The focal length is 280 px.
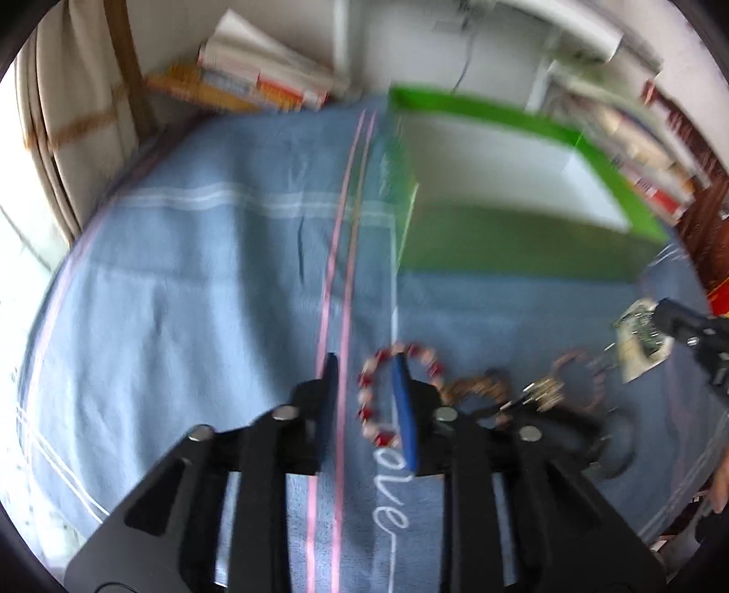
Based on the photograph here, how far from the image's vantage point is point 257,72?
10.87 inches

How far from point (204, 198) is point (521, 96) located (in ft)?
1.900

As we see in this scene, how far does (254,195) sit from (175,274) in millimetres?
104

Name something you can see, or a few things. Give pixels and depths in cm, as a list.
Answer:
- blue cloth (192,292): 18.4 cm

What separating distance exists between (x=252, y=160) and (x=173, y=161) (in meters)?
0.139

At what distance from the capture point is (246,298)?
178mm

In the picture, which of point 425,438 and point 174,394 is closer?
point 425,438

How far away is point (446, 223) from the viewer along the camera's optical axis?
154 millimetres

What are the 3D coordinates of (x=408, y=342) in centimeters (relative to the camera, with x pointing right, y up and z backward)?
(2.8, -3.3, -17.2)

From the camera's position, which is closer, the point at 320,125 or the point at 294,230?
the point at 294,230

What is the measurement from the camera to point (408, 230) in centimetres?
16.0

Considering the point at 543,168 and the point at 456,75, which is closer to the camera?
the point at 543,168

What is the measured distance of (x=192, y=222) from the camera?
0.732ft

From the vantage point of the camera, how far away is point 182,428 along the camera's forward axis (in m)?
0.133

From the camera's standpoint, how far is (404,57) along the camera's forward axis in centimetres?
37.0

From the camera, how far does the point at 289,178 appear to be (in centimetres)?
25.5

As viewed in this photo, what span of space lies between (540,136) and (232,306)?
1.287 ft

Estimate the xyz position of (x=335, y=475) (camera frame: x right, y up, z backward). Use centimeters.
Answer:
(-1.5, -10.0, -12.6)
